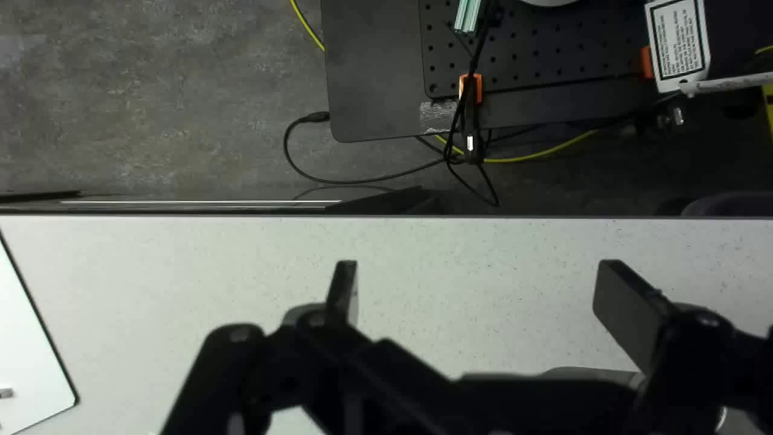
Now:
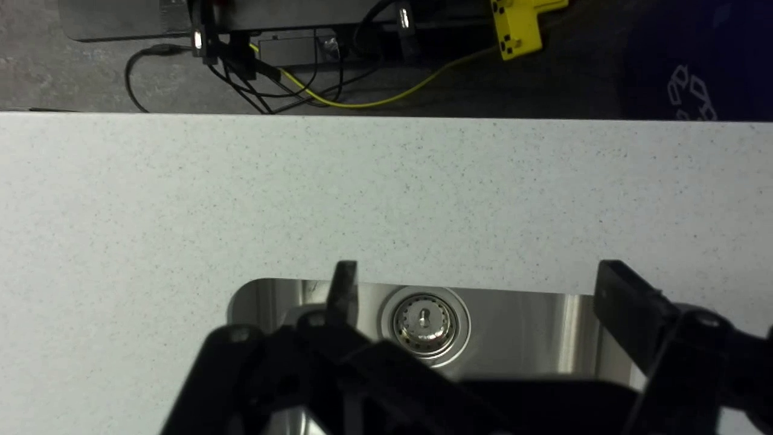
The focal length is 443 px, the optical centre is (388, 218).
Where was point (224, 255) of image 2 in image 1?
[527, 343]
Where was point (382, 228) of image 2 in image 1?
hidden
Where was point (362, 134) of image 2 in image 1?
[675, 235]
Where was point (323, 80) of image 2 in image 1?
hidden
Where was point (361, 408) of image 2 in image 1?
on the gripper
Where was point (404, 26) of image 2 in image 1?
[678, 122]
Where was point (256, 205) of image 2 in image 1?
[561, 298]
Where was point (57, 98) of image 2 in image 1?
[224, 163]
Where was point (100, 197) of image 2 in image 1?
[410, 288]
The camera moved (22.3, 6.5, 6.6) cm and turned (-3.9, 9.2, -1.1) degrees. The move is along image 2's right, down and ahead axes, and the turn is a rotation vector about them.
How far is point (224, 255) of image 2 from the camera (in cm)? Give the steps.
In image 1: (527, 343)
Lens distortion: small
Without the rotation = (527, 343) rotated by (3.9, -9.2, 1.1) degrees = (448, 309)
Disparity in x = 448 - 224 = 224 px
Pixels from centre = 448 - 388 = 60 px
Depth = (focal length × move right - pixels from centre × move ahead) / disparity = (443 × 22.3 - 60 × 6.6) / 224 = (9878.9 - 396) / 224 = 9482.9 / 224 = 42.3 cm
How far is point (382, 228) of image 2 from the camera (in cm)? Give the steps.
In image 1: hidden, so can't triangulate
Depth ≈ 40.2 cm
